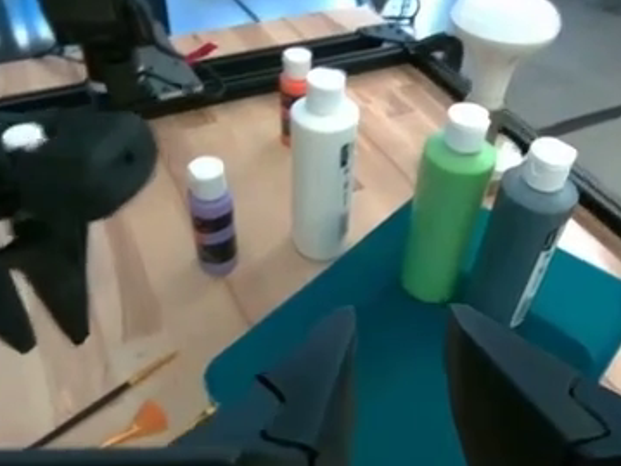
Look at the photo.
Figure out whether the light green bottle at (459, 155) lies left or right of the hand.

right

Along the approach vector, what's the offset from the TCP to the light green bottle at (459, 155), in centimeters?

27.1

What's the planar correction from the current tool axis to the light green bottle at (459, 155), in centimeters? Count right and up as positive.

(5.5, -2.4)

